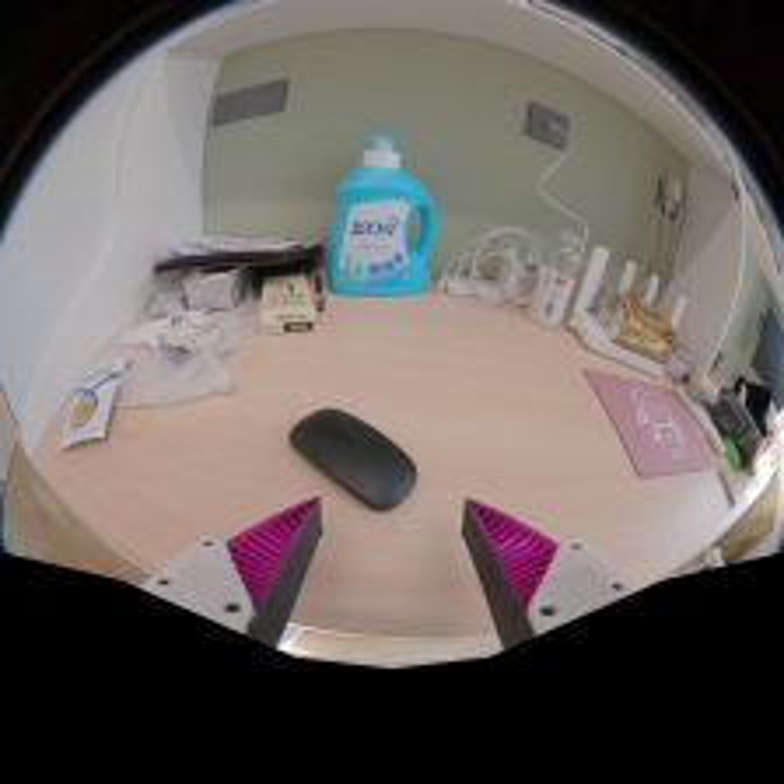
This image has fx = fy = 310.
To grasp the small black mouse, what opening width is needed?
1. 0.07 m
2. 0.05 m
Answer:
2
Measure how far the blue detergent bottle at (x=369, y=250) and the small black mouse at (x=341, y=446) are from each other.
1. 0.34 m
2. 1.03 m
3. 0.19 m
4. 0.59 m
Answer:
1
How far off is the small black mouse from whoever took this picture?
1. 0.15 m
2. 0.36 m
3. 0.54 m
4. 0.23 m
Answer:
4
